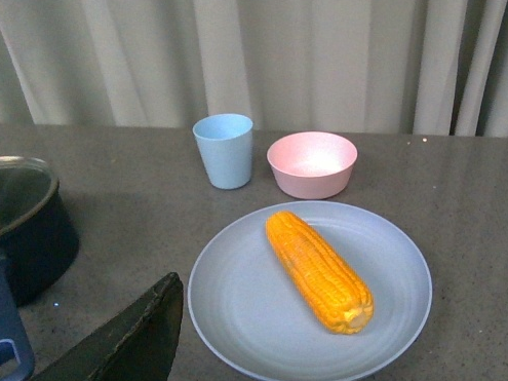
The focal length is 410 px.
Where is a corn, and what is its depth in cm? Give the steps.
Position in the image: (318, 270)
Edges: (297, 288), (338, 255)
Span in pixels = sqrt((338 - 297)^2 + (288 - 255)^2) = 53 px
Physical span ≈ 4.8 cm
Depth = focal length * physical span / span in pixels = 410 * 4.8 / 53 = 37.1 cm
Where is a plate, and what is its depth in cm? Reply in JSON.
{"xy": [244, 318], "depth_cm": 37.3}
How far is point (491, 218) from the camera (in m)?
0.51
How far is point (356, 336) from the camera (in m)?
0.36
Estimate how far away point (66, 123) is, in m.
0.76
